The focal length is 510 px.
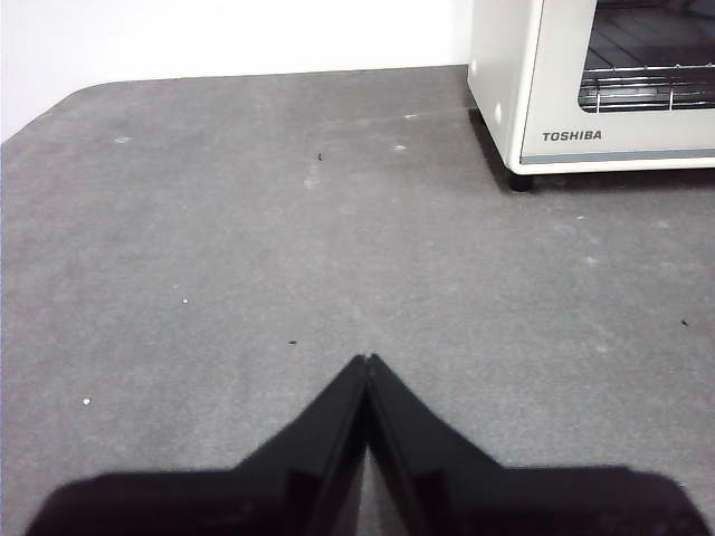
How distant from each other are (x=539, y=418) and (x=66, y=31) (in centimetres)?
71.1

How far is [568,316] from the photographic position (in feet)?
0.953

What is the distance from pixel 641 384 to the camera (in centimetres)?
25.0

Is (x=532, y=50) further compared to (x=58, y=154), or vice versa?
(x=58, y=154)

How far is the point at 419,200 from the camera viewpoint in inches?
15.83

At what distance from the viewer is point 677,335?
27.5cm

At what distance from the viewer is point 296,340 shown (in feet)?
0.930

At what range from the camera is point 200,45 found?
25.78 inches

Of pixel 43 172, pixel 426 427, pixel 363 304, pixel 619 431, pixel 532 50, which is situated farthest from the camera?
pixel 43 172

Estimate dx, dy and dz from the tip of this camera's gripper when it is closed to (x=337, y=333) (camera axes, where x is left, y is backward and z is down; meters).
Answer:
(0.016, -0.154, 0.010)

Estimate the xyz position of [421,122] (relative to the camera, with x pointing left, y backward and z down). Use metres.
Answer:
(-0.058, -0.529, -0.153)

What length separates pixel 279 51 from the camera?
2.173ft

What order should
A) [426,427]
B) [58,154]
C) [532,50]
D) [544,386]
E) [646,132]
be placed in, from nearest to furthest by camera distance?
[426,427], [544,386], [532,50], [646,132], [58,154]

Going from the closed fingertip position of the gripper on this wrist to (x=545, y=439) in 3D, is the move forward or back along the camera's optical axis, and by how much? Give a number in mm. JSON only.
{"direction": "forward", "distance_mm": 95}

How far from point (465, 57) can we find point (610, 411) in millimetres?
557

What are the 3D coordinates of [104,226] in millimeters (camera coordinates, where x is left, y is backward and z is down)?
(198, -387, -32)

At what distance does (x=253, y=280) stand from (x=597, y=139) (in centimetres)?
25.8

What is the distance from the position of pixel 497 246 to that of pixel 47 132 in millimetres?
493

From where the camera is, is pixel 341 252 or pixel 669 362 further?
pixel 341 252

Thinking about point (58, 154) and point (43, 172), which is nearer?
point (43, 172)

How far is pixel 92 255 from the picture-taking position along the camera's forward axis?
0.357m

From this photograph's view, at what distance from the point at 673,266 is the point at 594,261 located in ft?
0.153

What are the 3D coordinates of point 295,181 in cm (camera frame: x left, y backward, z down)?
(6.1, -43.6, -7.5)

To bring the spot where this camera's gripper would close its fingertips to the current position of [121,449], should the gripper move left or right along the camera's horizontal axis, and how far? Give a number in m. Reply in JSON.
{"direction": "left", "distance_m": 0.111}

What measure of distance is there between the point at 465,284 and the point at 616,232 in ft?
0.404

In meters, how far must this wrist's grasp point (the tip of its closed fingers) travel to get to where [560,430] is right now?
0.140

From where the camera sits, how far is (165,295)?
1.045 ft
